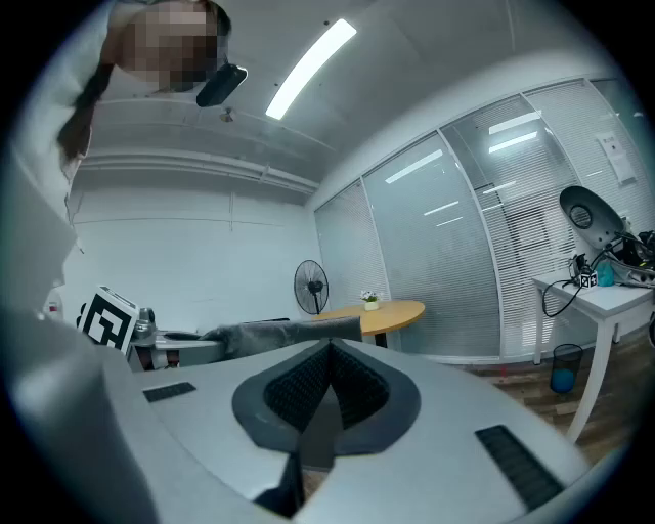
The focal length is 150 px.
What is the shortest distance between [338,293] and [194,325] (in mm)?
1982

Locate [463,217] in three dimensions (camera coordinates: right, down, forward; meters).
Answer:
(1.198, -0.413, 1.115)

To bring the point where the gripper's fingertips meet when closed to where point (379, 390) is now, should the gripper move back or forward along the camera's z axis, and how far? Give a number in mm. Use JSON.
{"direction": "back", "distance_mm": 51}

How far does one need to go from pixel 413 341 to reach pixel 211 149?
12.596 feet

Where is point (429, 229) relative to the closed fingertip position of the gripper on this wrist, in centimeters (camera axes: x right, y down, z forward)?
(98.1, -38.2, 125.1)

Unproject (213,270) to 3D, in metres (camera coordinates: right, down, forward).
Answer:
(-1.508, 0.099, 1.704)

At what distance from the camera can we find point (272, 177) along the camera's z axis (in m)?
2.078

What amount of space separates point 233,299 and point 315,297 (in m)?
1.113

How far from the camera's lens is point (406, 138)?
1.404 metres

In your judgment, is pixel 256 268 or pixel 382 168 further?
pixel 256 268

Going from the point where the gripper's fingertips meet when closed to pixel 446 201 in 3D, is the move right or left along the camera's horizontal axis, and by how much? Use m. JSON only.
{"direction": "right", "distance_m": 1.109}

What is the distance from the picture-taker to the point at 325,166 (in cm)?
241.1

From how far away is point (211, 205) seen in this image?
1.816 m

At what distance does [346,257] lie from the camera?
217.0 centimetres

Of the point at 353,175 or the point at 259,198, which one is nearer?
the point at 353,175

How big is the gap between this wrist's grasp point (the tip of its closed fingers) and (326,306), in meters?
2.456

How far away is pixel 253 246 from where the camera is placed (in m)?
2.092

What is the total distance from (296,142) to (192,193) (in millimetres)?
1854

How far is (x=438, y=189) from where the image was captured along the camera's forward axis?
1250 millimetres

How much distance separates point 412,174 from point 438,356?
1962 mm

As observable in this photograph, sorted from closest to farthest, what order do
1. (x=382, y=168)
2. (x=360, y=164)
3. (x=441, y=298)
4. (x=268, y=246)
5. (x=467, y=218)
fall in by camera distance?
(x=467, y=218), (x=441, y=298), (x=382, y=168), (x=360, y=164), (x=268, y=246)

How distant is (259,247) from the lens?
2148 millimetres

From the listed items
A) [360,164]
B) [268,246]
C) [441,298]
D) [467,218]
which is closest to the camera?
[467,218]

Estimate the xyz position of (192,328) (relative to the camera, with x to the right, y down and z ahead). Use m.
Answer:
(-1.646, 0.777, 1.397)

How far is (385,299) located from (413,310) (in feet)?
2.468

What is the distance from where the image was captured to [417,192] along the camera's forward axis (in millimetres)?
1412

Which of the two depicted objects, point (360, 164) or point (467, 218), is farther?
point (360, 164)
